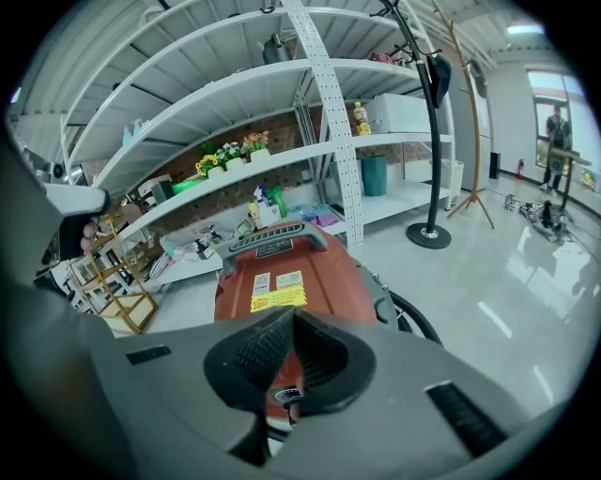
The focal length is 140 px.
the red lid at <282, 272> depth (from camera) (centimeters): 18
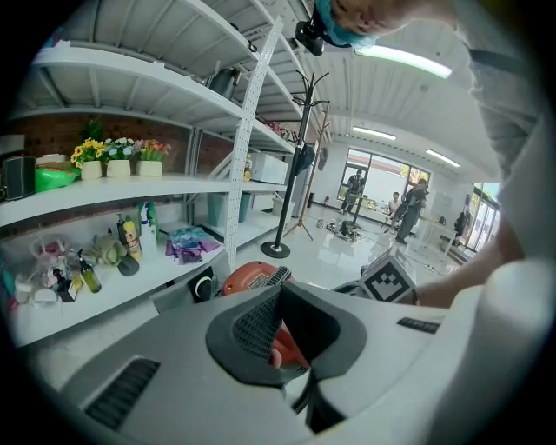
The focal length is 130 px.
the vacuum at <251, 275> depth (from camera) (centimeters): 32
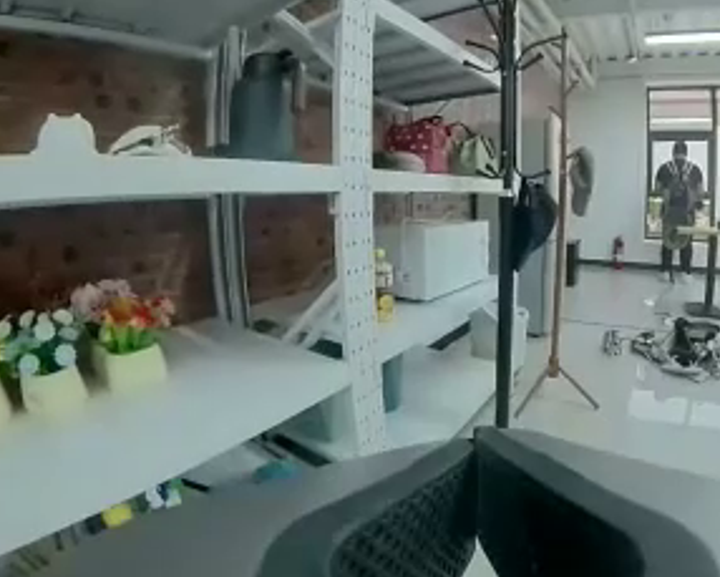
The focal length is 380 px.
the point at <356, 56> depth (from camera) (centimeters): 74
